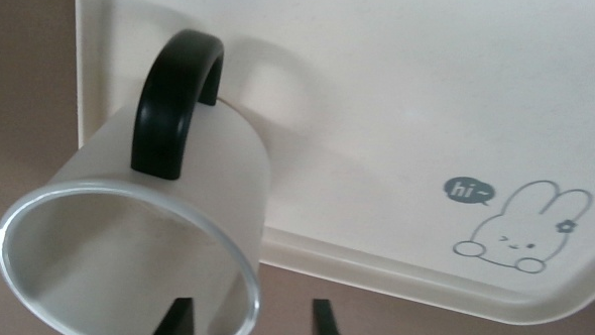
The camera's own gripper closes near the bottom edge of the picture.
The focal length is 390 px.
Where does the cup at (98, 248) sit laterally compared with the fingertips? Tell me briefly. I'd say 71 mm to the left.
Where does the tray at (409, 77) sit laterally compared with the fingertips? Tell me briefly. I'd say 69 mm to the right.
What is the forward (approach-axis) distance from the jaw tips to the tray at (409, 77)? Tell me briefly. 17 mm.
